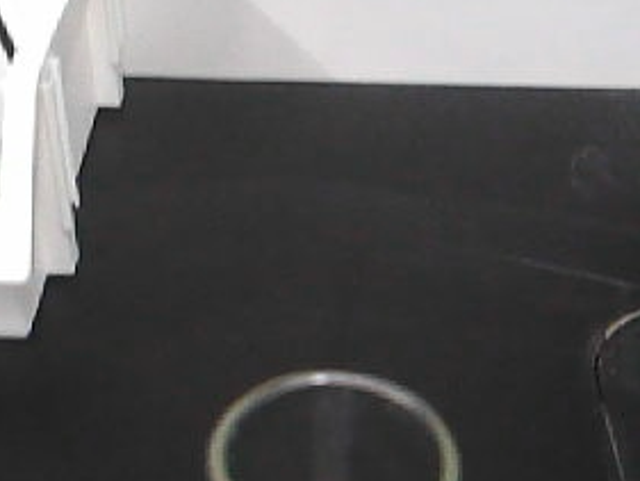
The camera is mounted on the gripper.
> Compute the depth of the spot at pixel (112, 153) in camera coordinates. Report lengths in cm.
58.2 cm
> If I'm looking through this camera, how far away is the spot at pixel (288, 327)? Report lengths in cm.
48.9 cm
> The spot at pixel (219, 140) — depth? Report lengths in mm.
594 mm
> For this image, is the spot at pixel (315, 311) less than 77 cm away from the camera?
Yes
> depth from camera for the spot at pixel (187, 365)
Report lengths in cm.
46.9 cm
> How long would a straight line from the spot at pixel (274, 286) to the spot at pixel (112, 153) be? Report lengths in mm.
130 mm
